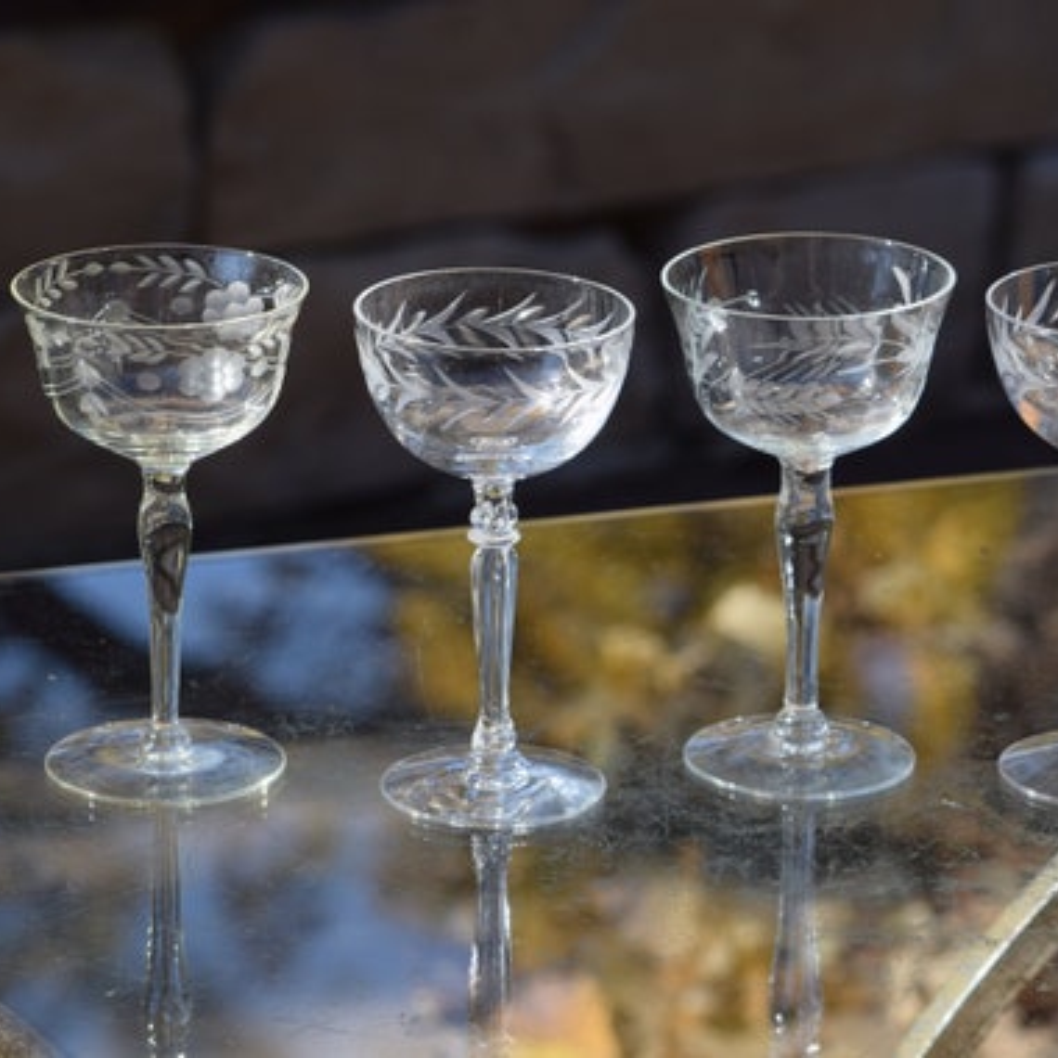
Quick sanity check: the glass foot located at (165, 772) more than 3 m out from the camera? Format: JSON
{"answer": false}
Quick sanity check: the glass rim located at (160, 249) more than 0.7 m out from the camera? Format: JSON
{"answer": true}
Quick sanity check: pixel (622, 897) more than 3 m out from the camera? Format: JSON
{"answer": false}
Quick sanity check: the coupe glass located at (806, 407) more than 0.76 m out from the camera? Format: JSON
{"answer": true}
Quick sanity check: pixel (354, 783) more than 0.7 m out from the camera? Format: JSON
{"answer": true}
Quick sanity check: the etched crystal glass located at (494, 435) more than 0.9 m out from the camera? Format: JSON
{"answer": true}
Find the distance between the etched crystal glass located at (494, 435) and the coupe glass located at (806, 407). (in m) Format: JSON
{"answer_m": 0.09}
